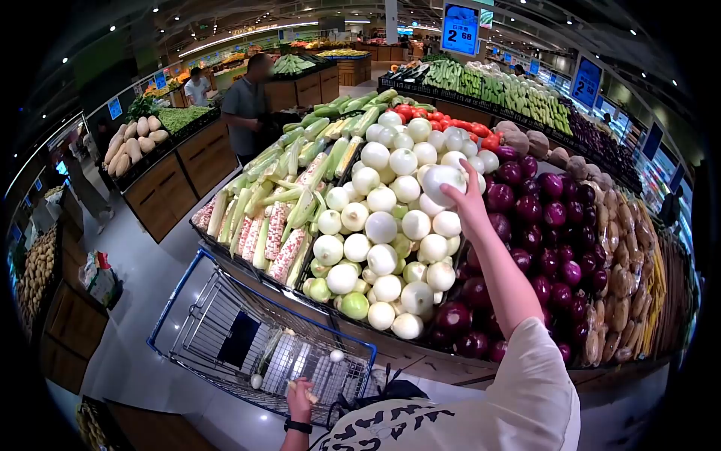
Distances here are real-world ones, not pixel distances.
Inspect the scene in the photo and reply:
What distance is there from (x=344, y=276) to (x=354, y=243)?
109mm

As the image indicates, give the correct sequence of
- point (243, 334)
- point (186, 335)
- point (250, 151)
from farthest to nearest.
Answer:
point (250, 151) → point (243, 334) → point (186, 335)

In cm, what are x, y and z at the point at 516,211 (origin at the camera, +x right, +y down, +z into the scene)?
(49.0, -2.4, 60.0)

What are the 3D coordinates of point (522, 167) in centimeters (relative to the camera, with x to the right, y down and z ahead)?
(64.2, -20.4, 72.5)

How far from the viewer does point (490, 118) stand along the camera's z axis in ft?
8.374

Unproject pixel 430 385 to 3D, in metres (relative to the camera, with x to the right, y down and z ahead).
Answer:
(0.493, 1.146, 1.238)

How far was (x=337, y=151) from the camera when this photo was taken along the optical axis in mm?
904

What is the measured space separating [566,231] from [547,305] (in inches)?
12.44

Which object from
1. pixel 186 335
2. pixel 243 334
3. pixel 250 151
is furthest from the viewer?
pixel 250 151

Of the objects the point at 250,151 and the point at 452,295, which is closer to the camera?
the point at 452,295

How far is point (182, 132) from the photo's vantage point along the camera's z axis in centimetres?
189.9

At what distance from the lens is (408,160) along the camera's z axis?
717mm

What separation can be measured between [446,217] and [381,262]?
9.34 inches

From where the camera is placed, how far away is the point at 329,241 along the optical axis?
0.701m

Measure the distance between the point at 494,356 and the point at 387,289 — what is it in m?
0.394

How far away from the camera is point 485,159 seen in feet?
2.362

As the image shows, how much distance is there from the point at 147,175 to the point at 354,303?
239.6 cm

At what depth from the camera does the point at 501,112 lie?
7.485 ft

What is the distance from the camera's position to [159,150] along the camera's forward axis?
1.658 meters

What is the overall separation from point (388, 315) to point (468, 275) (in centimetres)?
27.9

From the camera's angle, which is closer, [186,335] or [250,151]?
[186,335]

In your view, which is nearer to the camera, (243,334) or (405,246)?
(405,246)

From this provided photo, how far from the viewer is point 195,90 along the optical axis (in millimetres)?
2505
